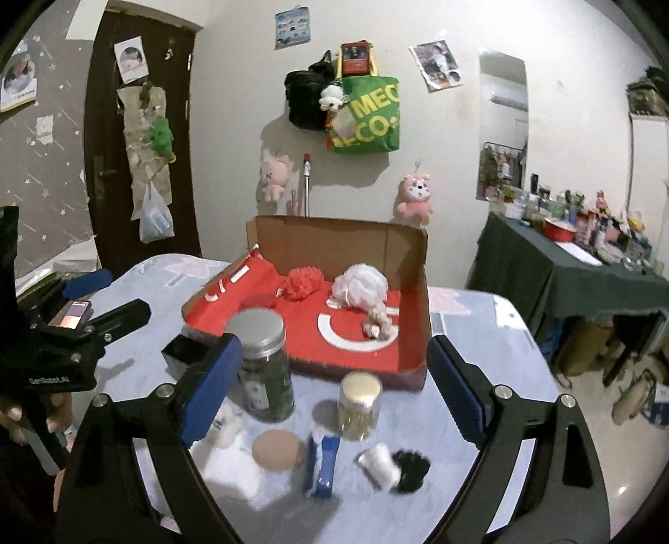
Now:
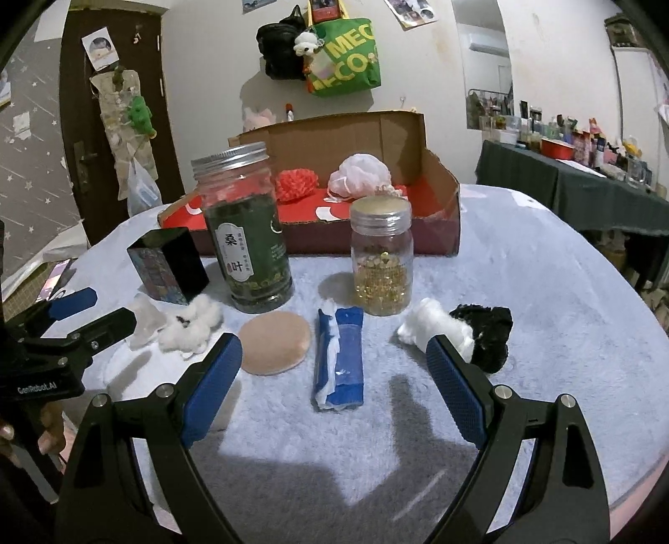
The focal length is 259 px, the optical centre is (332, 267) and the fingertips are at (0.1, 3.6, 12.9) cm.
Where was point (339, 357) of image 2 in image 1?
[320, 472]
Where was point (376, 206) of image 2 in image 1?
[358, 392]
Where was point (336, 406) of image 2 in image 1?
[316, 497]
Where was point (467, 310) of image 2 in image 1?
[402, 459]
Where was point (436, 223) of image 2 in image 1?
[406, 377]
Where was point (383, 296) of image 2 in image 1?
[356, 426]
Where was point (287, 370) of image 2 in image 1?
[288, 471]
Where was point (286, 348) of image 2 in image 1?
[287, 459]
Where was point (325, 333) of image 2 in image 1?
[313, 455]
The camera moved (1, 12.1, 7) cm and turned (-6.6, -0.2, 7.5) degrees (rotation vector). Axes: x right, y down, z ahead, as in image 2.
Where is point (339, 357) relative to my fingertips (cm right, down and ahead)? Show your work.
Same point in image 1: (320, 472)
Lens distortion: too large to triangulate
Estimated depth: about 13.7 cm
Right of the camera: about 0.4 cm
Down from the camera: about 5.0 cm
From the fingertips = (right, down, depth) - fingertips = (0.4, 5.0, 13.7) - (0.1, 3.6, 12.9) = (0.3, 1.4, 0.8) cm
Between the fingers? maybe
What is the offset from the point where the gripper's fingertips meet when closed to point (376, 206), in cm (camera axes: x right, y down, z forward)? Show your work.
Same point in image 1: (358, 392)
Lens distortion: too large to triangulate
Estimated depth: about 15.8 cm
Right of the camera = (x - centre x) * depth / focal length = (376 - 332) * 15.8 / 259 = 2.7 cm
Down from the camera = (y - centre y) * depth / focal length = (206 - 267) * 15.8 / 259 = -3.7 cm
From the fingertips = (right, down, depth) - fingertips = (2.7, -3.7, 15.8) - (0.1, 3.6, 12.9) = (2.6, -7.3, 2.9) cm
Between the fingers? no
